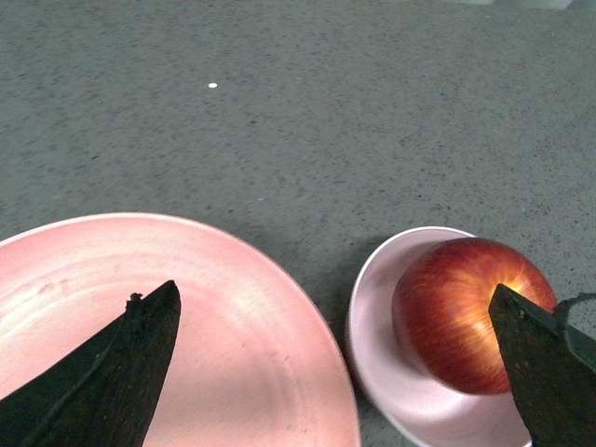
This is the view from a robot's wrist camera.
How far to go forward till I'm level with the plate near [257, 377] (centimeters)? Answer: 5.4
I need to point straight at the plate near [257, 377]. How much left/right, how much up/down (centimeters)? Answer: left by 3.1 and down by 10.2
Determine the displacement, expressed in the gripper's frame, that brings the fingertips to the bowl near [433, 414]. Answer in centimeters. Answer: right by 6.8, down by 13.0 and forward by 5.0
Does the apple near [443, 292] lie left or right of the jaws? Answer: right
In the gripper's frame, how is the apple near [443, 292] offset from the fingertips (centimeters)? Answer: right by 5.8, down by 4.5 and forward by 5.6
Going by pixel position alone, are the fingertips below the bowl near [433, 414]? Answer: no
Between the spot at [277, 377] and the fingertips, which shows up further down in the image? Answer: the spot at [277, 377]
